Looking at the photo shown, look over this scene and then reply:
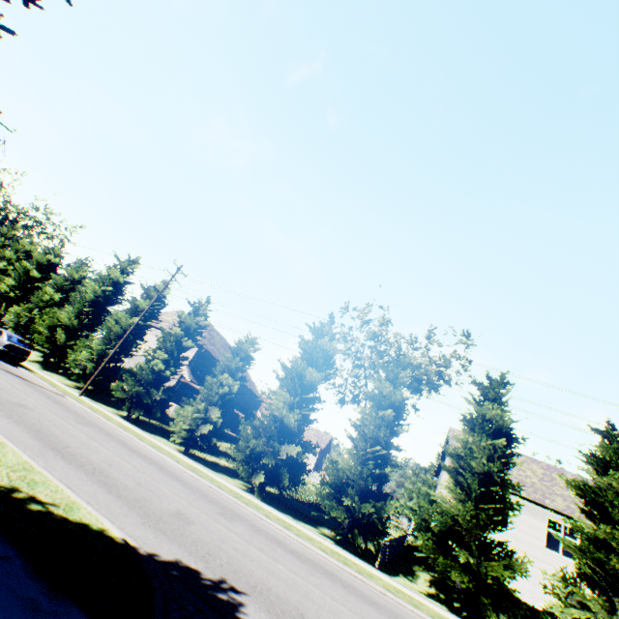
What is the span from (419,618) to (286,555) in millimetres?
5064

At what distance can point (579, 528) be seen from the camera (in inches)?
555

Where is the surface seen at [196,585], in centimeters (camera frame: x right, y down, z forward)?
(-193, 474, 531)

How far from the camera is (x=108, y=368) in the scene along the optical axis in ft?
84.4

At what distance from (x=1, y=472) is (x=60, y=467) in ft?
7.20

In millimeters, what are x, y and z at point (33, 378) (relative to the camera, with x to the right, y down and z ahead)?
(-17147, 4294, 19219)

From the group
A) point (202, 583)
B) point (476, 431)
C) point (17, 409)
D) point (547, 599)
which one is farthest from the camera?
point (547, 599)

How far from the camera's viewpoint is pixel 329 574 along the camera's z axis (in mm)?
9891

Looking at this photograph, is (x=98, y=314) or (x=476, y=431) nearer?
(x=476, y=431)

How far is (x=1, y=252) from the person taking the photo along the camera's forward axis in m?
35.6

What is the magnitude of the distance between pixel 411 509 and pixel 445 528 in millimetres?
51110

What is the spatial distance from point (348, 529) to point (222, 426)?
32.0 ft

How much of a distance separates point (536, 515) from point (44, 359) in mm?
40763

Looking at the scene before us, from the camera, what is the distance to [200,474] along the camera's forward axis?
15.1m

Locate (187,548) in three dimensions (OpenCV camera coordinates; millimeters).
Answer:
(-2580, 5048, 6527)

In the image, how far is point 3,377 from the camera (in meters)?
14.7

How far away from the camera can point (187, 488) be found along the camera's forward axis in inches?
454

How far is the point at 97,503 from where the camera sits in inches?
260

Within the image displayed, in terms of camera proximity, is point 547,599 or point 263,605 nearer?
point 263,605

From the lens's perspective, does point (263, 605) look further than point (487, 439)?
No

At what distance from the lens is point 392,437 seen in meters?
17.2

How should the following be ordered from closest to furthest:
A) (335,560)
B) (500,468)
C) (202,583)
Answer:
(202,583) → (335,560) → (500,468)

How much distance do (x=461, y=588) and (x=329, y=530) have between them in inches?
283
